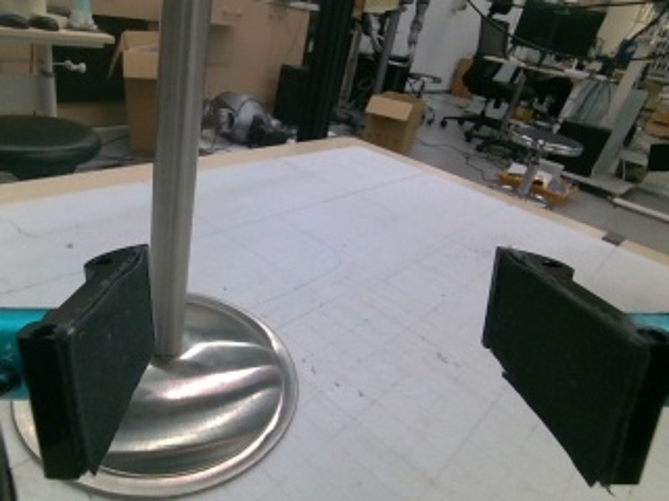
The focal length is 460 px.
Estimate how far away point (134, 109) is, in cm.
222.0
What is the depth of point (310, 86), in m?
1.54
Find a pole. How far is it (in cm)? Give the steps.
Position in the image: (178, 178)
Edge pixels: (154, 177), (195, 181)
Size in pixels = √((195 - 154)² + (181 - 177)²) = 41 px
True size ≈ 1.7 cm
Depth = focal length · true size / size in pixels = 460 · 1.7 / 41 = 19.1 cm
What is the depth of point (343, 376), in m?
0.27
